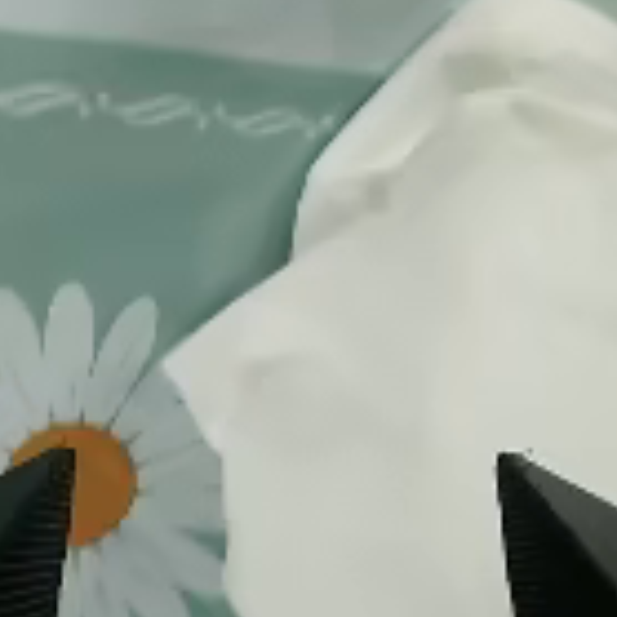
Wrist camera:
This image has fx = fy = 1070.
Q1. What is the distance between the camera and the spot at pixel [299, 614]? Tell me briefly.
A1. Roughly 0.333 m.

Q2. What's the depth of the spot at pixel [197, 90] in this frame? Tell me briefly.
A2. About 0.308 m.

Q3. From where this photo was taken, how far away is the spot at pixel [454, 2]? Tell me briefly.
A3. Close to 0.344 m.

